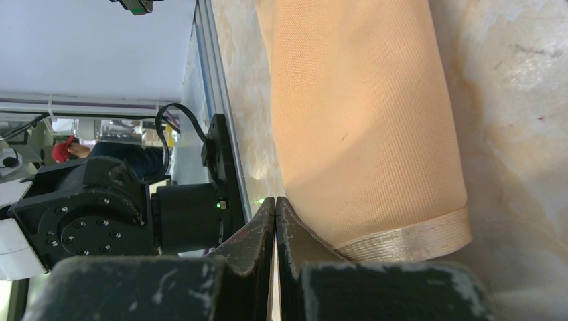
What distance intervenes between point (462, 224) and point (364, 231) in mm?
27

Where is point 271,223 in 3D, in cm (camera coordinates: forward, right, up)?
(10.8, -0.5, -2.3)

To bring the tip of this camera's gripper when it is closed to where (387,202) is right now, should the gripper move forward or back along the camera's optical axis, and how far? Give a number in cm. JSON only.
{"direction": "back", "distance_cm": 6.6}

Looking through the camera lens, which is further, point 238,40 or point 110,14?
point 110,14

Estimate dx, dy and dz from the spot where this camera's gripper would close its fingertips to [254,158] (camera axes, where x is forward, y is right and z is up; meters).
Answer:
(0.080, -0.019, 0.023)

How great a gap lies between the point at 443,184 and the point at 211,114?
30.9 cm

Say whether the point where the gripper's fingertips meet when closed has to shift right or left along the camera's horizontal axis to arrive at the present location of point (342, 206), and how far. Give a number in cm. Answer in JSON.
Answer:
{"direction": "right", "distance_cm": 2.4}

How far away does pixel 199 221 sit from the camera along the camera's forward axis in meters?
0.249

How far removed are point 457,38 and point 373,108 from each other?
2.9cm

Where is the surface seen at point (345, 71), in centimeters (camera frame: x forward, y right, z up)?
(9.7, 2.1, 3.1)

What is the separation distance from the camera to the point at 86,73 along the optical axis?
1.562ft

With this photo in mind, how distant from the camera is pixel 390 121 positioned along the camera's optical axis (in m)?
0.082

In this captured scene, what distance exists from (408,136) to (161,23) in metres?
0.456

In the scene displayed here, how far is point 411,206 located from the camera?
0.079 meters

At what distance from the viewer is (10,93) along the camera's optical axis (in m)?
0.474

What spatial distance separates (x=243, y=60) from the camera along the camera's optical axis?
0.799 ft

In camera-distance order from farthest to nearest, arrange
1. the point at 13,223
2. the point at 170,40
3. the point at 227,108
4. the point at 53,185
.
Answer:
the point at 170,40, the point at 227,108, the point at 53,185, the point at 13,223

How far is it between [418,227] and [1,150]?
0.809 meters

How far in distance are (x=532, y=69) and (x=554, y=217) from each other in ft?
0.108

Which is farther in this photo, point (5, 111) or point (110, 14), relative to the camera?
point (5, 111)

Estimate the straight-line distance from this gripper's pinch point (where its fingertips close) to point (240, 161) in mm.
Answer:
121

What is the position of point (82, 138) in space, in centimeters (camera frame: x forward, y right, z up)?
(59.5, -41.9, 4.9)

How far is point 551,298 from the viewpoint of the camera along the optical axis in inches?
2.48

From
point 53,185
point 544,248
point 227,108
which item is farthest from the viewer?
point 227,108

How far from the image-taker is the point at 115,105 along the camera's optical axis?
1.776 ft

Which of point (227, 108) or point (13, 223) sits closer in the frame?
point (13, 223)

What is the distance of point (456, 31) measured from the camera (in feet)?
0.260
